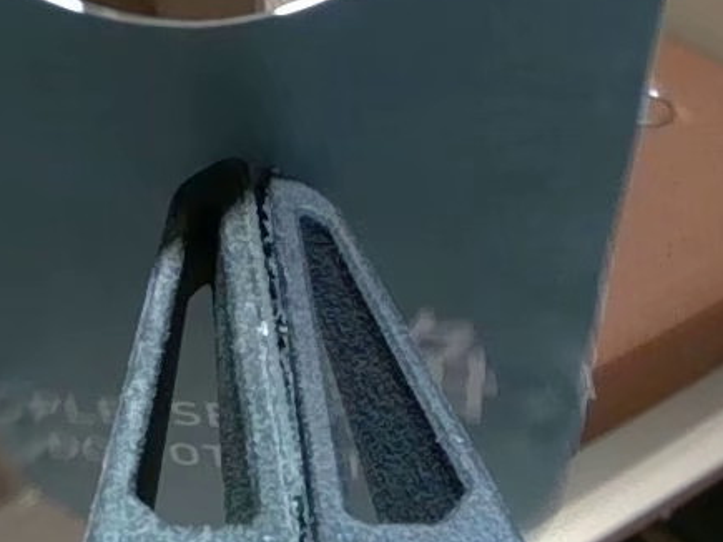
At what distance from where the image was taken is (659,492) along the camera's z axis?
0.735 meters

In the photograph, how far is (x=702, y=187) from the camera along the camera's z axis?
821 mm

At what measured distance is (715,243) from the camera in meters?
0.779

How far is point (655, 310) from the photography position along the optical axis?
28.70 inches

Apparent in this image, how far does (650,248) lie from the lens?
2.525 feet
